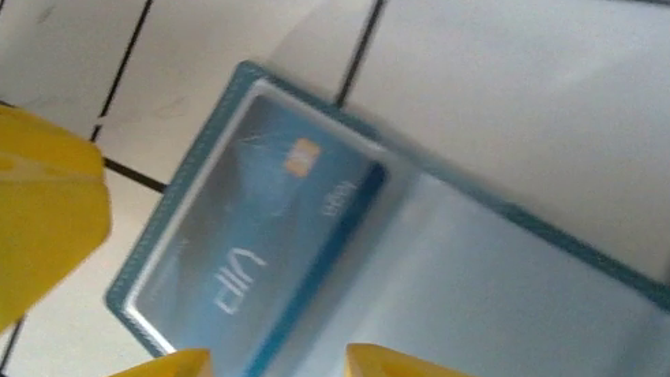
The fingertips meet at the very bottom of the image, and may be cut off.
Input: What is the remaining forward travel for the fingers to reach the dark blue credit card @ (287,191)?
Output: Approx. 81 millimeters
